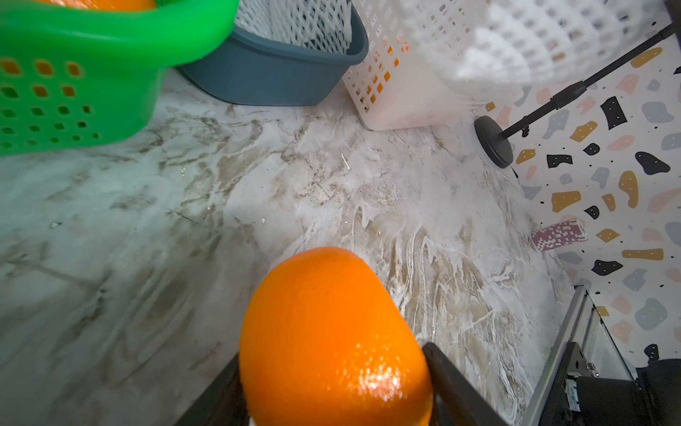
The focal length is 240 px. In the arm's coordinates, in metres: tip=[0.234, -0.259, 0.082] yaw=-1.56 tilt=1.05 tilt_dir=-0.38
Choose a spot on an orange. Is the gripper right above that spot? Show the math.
Orange: pixel (332, 360)
Spot straight below the gripper: (336, 356)
Offset right in the image ~ -0.020 m
Offset up in the image ~ -0.001 m
Image right, in the arm's axes = (cos(yaw), sin(yaw)) = (cos(-1.56), sin(-1.56)) = (0.011, -1.000)
Image up, in the arm's axes = (-sin(yaw), cos(yaw)) = (1.000, 0.011)
Move = offset right * image right + offset up * image up = -0.020 * (0.011, -1.000) + (-0.001) * (1.000, 0.011) = (-0.001, 0.020) m
Goal = tip + move = (0.234, -0.259) + (-0.001, 0.020) = (0.233, -0.239) m
Distance to move = sqrt((-0.001)**2 + 0.020**2) = 0.02002 m
Lined up (within 0.02 m)? 0.02002 >= 0.02, so no
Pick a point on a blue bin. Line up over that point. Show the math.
Blue bin: pixel (256, 71)
Spot straight below the gripper: (336, 356)
Offset right in the image ~ -0.048 m
Offset up in the image ~ 0.157 m
Image right, in the arm's axes = (cos(yaw), sin(yaw)) = (cos(-1.56), sin(-1.56)) = (0.011, -1.000)
Image up, in the arm's axes = (-sin(yaw), cos(yaw)) = (1.000, 0.011)
Move = offset right * image right + offset up * image up = -0.048 * (0.011, -1.000) + 0.157 * (1.000, 0.011) = (0.156, 0.050) m
Goal = tip + move = (0.234, -0.259) + (0.156, 0.050) = (0.390, -0.209) m
Distance to move = sqrt(0.156**2 + 0.050**2) = 0.164 m
Already lined up (within 0.02 m)? 0.164 >= 0.02, so no
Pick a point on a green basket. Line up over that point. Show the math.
Green basket: pixel (93, 89)
Spot straight below the gripper: (336, 356)
Offset right in the image ~ -0.105 m
Offset up in the image ~ 0.088 m
Image right, in the arm's axes = (cos(yaw), sin(yaw)) = (cos(-1.56), sin(-1.56)) = (0.011, -1.000)
Image up, in the arm's axes = (-sin(yaw), cos(yaw)) = (1.000, 0.011)
Move = offset right * image right + offset up * image up = -0.105 * (0.011, -1.000) + 0.088 * (1.000, 0.011) = (0.087, 0.106) m
Goal = tip + move = (0.234, -0.259) + (0.087, 0.106) = (0.321, -0.153) m
Distance to move = sqrt(0.087**2 + 0.106**2) = 0.137 m
Already lined up (within 0.02 m)? 0.137 >= 0.02, so no
